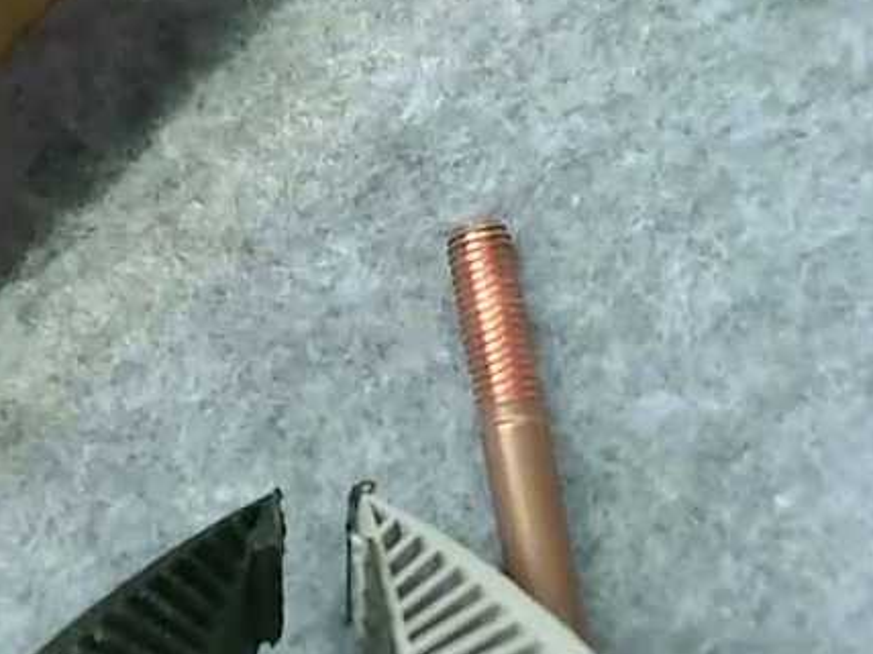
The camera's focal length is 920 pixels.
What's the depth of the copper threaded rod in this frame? ~0.128 m
